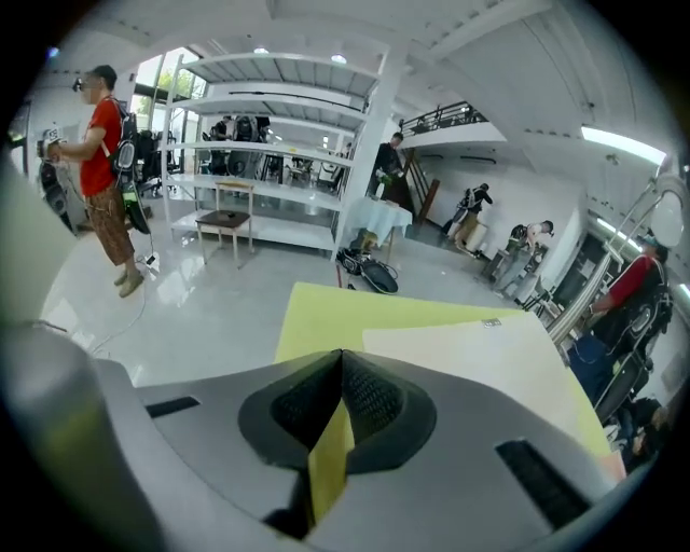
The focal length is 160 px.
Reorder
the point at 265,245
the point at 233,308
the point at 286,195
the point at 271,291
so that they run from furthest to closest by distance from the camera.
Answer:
the point at 265,245 → the point at 286,195 → the point at 271,291 → the point at 233,308

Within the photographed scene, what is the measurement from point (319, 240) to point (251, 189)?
853mm

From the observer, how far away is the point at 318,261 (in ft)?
5.62

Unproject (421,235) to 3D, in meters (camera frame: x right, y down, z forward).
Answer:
(1.437, -0.688, 2.867)

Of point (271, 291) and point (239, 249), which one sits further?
point (239, 249)

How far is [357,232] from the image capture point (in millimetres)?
2017

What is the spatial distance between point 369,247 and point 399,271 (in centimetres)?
48.7

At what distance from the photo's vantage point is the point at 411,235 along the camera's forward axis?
2.61m

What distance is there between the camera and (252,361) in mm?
730

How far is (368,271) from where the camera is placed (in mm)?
1603

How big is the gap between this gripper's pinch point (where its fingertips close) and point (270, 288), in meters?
1.24

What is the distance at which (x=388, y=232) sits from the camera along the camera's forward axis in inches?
66.58

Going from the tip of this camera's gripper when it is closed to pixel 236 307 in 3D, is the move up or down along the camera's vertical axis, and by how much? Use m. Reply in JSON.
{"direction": "down", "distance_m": 0.187}

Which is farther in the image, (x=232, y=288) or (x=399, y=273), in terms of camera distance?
(x=399, y=273)

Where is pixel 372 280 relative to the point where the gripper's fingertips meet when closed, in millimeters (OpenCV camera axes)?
(272, 31, 1425)

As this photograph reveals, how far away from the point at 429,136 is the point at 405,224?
4279 mm

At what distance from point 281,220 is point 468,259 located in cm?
341.9

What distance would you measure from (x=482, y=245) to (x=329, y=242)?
11.974ft

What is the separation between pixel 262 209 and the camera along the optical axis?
1.97 m

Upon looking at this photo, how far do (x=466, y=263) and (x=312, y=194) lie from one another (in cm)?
311.8

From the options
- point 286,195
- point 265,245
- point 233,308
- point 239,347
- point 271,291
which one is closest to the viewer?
point 239,347

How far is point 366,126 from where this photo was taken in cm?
138.6

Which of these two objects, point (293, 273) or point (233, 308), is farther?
point (293, 273)

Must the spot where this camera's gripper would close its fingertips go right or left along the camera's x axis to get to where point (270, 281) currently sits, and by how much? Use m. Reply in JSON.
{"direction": "left", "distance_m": 0.600}

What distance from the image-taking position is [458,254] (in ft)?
8.87

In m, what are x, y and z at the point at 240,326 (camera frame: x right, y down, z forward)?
(-0.632, 0.330, 0.869)

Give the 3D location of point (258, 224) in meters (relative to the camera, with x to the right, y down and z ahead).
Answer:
(-0.996, -0.545, 1.713)
